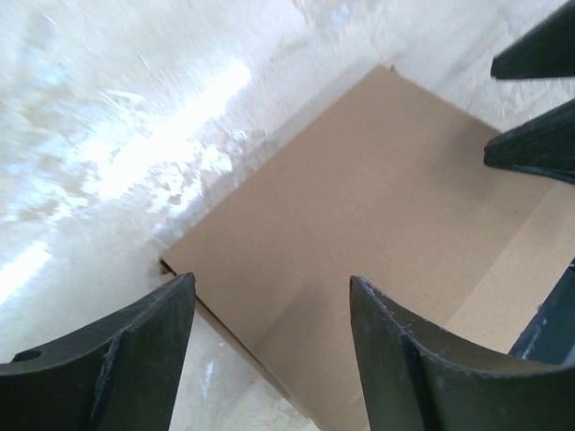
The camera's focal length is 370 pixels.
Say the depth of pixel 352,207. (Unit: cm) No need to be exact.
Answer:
~20 centimetres
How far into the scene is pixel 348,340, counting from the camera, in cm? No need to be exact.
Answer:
~18 centimetres
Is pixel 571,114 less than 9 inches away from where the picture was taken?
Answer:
yes
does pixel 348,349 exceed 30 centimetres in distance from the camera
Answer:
no
